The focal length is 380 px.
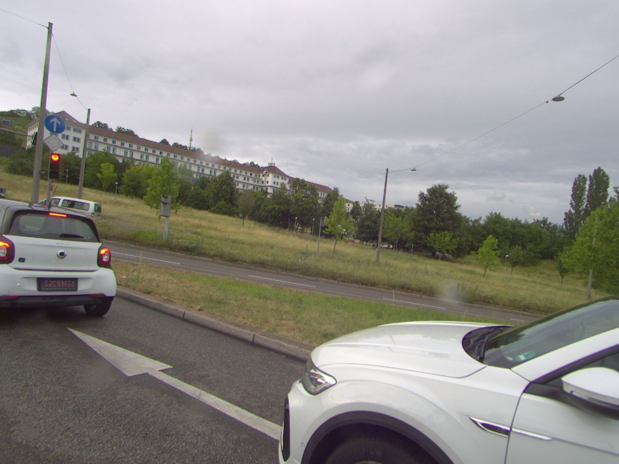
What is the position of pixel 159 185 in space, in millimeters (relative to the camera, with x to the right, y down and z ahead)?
(-16652, -4975, 43373)

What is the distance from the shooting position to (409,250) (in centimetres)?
7484

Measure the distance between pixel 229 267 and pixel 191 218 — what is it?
44.8 meters

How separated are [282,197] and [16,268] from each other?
247 ft

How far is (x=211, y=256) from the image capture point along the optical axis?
20871 millimetres

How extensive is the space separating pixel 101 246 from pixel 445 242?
67.4 metres

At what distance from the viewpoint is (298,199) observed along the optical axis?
261 ft

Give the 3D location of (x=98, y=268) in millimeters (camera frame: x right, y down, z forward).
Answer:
(-2996, 496, 5543)

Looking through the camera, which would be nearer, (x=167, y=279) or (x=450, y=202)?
(x=167, y=279)

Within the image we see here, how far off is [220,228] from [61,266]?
160ft

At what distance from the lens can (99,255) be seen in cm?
554

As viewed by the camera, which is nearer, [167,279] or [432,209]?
[167,279]

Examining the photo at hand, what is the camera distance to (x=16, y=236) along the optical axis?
4.84 m

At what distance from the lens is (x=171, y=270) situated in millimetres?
13177

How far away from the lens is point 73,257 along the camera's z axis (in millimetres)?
5247

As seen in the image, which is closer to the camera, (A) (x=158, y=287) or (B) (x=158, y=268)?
(A) (x=158, y=287)

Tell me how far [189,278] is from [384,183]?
34062 millimetres

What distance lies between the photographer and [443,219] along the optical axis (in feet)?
245

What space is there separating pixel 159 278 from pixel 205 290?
1957 millimetres

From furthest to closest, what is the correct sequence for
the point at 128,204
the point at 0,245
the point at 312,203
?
1. the point at 312,203
2. the point at 128,204
3. the point at 0,245

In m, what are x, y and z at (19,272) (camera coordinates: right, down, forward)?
(-3.52, 0.48, 4.78)

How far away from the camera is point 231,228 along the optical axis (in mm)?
55591

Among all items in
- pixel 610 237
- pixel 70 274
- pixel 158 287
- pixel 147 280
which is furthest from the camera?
pixel 610 237
